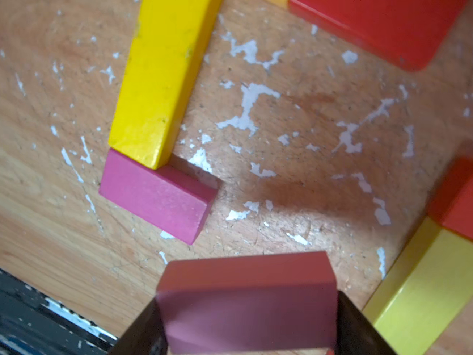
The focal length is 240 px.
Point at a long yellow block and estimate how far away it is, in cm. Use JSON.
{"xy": [444, 267], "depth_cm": 11.1}
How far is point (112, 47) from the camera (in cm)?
13.1
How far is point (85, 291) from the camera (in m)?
0.180
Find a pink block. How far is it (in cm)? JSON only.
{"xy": [251, 303], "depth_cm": 8.0}
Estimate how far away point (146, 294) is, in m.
0.170
